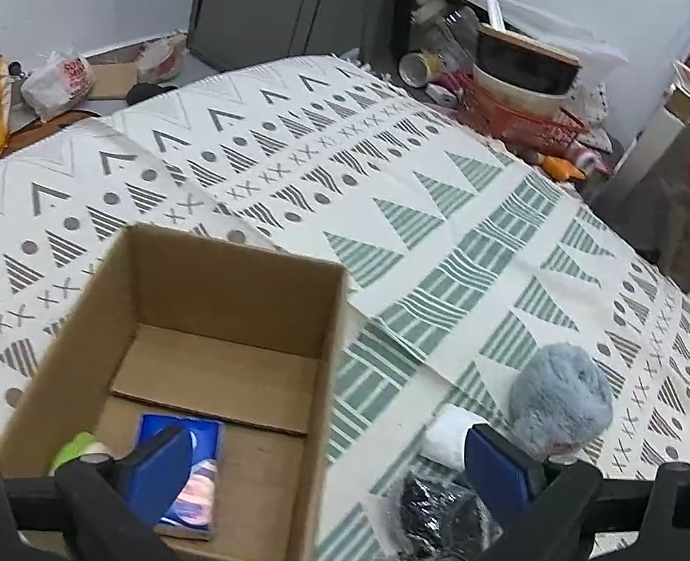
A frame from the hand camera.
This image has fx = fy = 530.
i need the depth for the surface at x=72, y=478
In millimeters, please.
83 mm
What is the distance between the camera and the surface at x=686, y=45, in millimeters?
754 mm
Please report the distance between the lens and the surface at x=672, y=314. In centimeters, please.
56.7 cm
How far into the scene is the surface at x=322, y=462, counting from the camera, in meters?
0.236 m
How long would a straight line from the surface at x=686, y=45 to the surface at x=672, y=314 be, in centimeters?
55.3 cm
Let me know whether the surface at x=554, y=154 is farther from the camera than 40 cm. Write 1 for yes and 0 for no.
1
